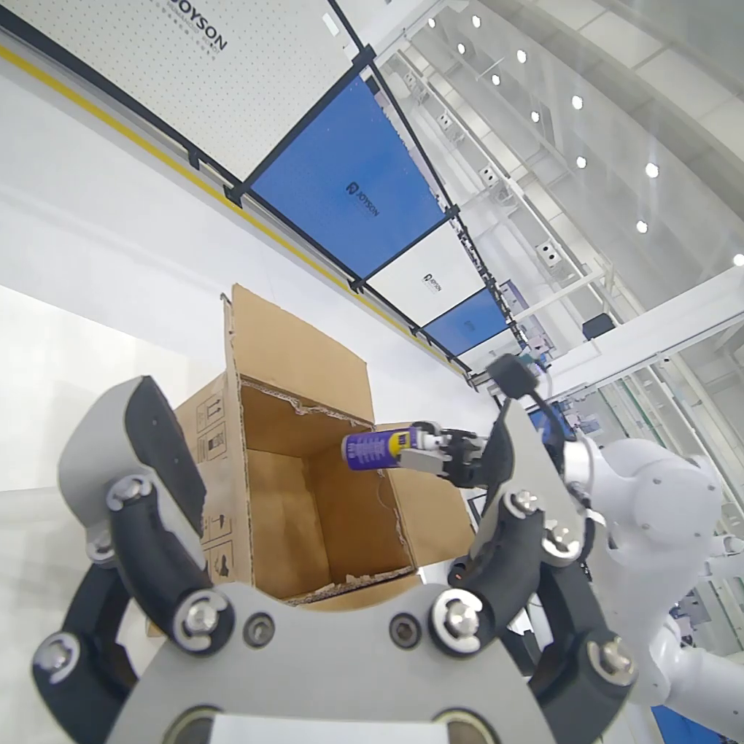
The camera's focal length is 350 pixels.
the can how wide
Tell me briefly.
It measures about 43mm.
Depth estimate for the can, please. Tell me briefly.
About 414mm.
Tell me the distance from the viewpoint to the box. Tell me briefly.
564mm from the camera.
